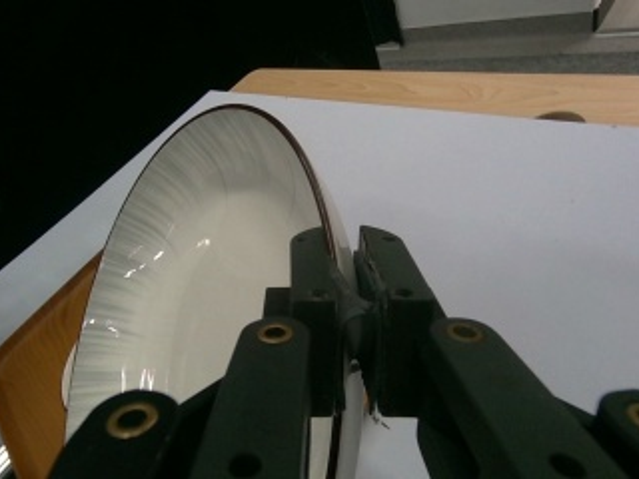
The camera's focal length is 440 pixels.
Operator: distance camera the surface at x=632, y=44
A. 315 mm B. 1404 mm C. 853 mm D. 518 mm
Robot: B.
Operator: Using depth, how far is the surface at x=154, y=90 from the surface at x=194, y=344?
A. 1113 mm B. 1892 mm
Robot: A.
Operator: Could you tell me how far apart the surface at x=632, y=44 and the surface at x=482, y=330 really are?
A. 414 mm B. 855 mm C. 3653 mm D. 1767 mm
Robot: D.
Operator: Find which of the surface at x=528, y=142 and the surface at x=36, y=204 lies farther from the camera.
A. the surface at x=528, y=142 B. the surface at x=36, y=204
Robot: B.
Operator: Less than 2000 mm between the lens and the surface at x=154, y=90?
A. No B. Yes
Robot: B.
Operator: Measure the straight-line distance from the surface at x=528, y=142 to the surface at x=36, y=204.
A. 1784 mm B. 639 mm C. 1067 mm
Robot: C.
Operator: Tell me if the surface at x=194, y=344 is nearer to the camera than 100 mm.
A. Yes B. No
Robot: B.
